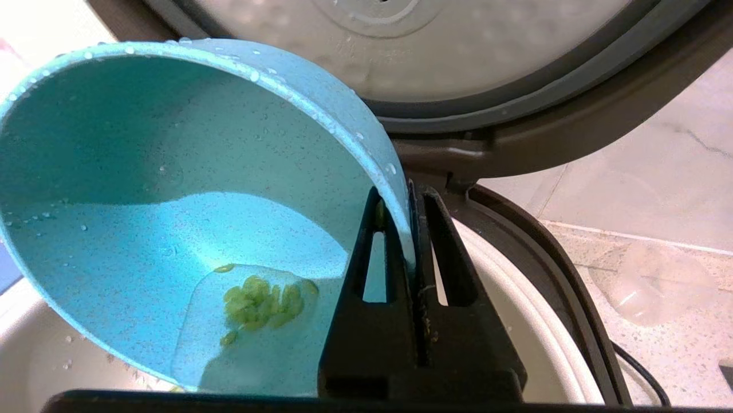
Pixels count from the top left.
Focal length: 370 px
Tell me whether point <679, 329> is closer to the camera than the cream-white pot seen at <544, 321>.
No
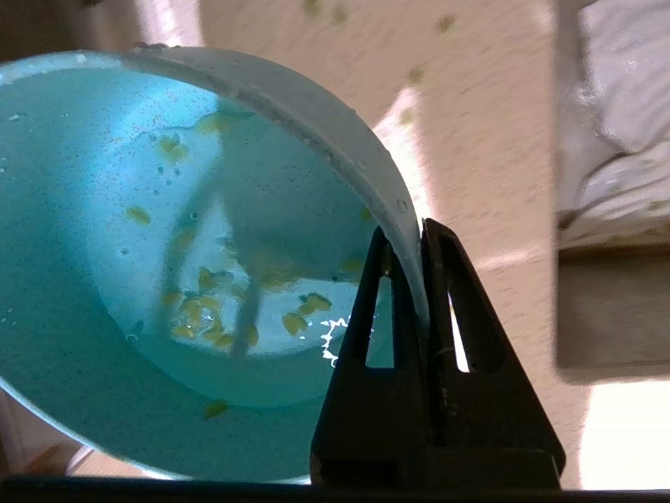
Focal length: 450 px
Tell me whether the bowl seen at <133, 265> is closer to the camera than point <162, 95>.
No
